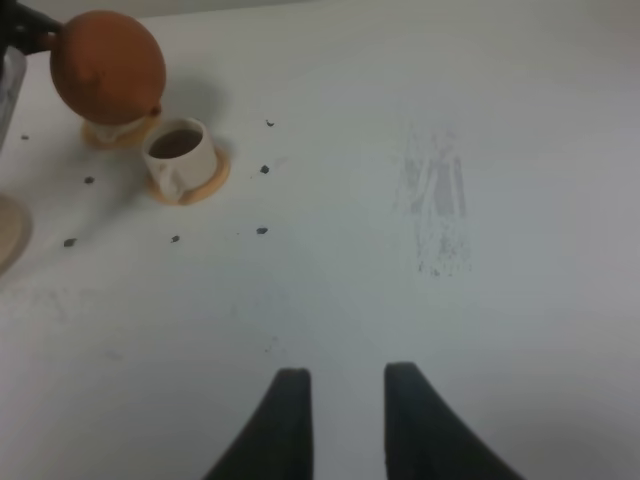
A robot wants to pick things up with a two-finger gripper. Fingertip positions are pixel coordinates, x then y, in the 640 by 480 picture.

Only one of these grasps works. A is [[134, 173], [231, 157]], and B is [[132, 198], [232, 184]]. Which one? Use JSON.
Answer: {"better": "A", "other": "slips"}

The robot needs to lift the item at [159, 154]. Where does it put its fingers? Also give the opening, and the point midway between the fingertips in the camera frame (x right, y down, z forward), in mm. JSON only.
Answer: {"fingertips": [[139, 180], [228, 150]], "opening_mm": 79, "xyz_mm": [-114, -68, 517]}

